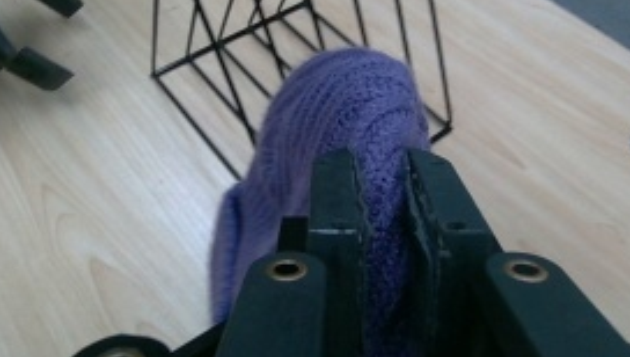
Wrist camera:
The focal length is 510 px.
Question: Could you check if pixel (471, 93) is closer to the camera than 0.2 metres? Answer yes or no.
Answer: No

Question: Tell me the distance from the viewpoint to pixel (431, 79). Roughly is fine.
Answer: Roughly 0.42 metres

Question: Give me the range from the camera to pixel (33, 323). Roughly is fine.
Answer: Roughly 0.31 metres

